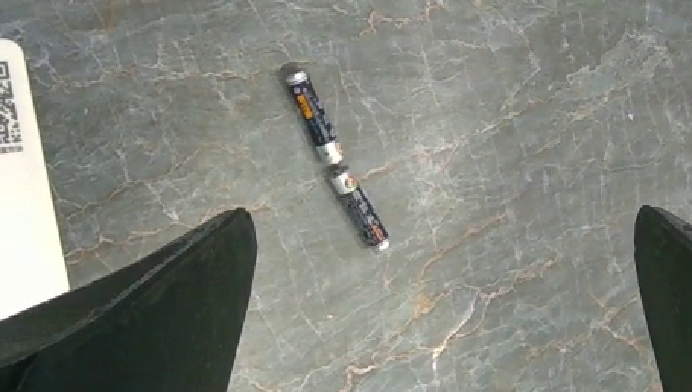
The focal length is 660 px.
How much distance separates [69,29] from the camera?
0.24 meters

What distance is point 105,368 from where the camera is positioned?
0.303 ft

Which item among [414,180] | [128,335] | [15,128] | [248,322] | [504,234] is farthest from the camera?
[504,234]

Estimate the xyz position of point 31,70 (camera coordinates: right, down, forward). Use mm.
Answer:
(-105, -43, 239)

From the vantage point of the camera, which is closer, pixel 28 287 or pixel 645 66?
pixel 28 287

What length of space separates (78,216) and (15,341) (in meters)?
0.17

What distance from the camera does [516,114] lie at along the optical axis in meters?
0.34

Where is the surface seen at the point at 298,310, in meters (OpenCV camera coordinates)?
(-0.019, 0.049, 0.295)

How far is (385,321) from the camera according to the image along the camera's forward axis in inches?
12.42

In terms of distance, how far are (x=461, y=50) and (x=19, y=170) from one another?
19.6 cm

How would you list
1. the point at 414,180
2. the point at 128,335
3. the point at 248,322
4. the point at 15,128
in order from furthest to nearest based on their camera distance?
the point at 414,180
the point at 248,322
the point at 15,128
the point at 128,335

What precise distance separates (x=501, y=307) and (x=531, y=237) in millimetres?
42

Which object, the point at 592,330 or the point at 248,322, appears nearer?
the point at 248,322

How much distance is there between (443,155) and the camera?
0.32 meters

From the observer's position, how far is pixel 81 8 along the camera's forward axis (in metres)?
0.24

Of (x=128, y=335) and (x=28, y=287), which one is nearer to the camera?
(x=128, y=335)

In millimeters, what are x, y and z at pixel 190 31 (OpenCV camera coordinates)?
(-58, -64, 261)

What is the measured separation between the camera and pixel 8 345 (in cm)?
8.5

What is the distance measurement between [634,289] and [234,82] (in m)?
0.28

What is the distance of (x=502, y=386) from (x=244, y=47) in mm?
223

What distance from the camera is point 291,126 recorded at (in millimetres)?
283

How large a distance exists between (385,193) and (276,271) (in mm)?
61

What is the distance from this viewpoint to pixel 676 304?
115mm
